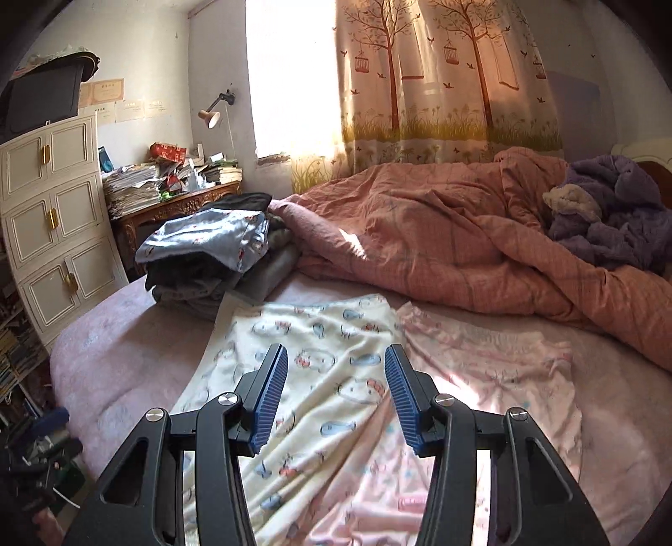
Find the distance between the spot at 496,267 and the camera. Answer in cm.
40.7 cm
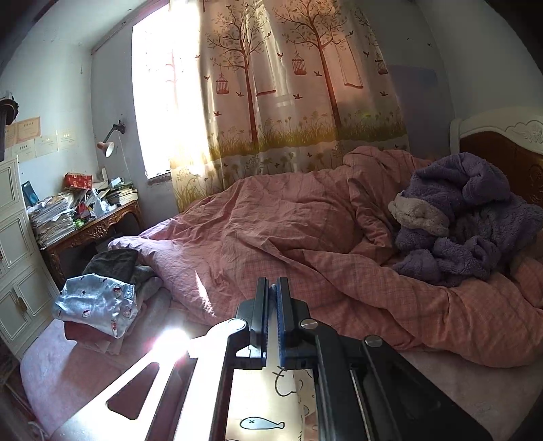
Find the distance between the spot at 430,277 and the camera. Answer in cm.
32.8 cm
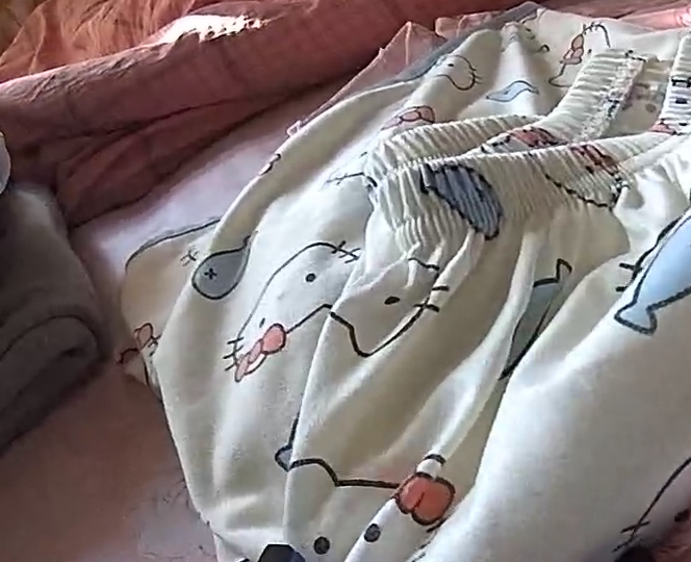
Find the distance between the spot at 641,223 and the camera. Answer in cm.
13.5 cm
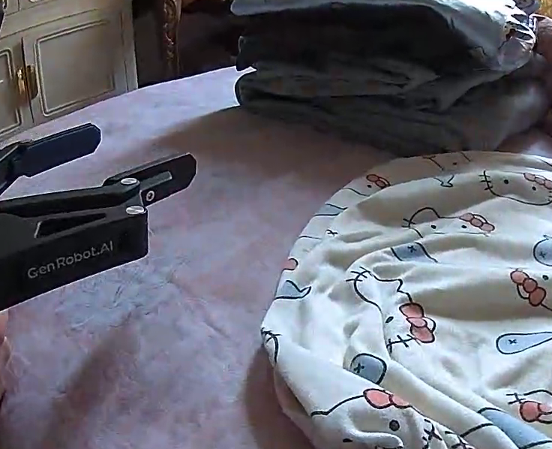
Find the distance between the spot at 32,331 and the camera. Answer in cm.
22.1 cm
